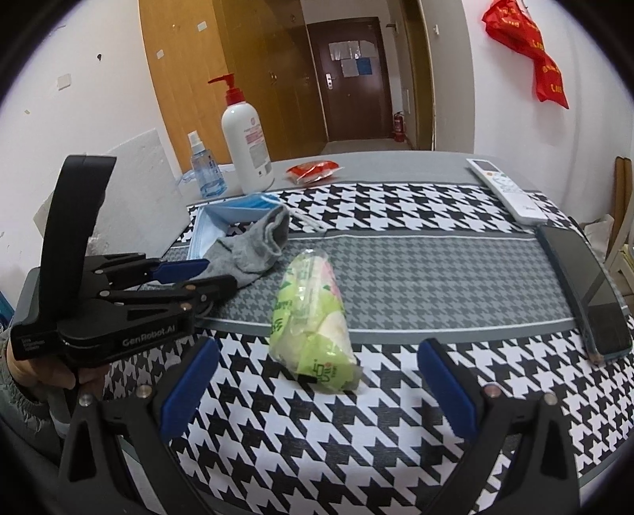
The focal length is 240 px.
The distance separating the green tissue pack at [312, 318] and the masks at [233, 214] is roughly 18.2cm.
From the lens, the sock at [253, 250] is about 21.4cm away.
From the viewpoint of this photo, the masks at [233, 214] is 25.7cm away.
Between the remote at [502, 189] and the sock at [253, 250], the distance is 30.2cm.
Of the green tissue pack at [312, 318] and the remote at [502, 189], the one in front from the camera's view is the green tissue pack.
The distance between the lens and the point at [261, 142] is 33.1cm.
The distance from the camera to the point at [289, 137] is 191.6cm.
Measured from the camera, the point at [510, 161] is 89.1cm away.
